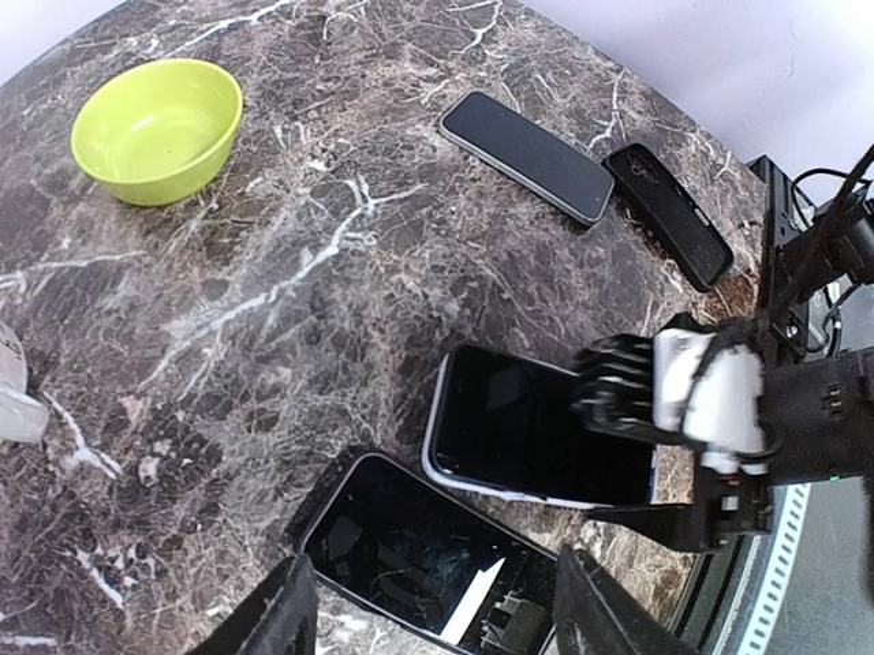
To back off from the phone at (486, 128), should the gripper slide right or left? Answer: left
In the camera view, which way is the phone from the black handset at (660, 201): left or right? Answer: left
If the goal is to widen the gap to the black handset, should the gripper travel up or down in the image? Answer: down
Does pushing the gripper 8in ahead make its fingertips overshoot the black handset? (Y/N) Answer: N
